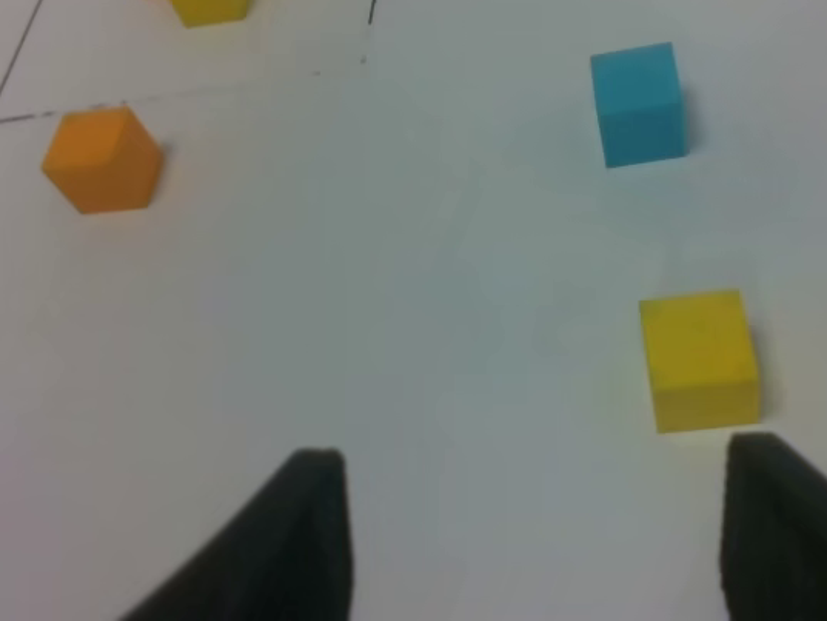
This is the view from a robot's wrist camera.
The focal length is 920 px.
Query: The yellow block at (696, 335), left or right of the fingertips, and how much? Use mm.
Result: Right 77 mm.
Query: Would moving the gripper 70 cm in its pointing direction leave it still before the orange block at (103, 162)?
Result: No.
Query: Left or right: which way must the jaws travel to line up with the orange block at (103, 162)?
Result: Left.
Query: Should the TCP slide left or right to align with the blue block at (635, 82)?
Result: Right.
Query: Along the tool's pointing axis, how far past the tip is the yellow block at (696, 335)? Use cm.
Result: Approximately 22.3 cm.
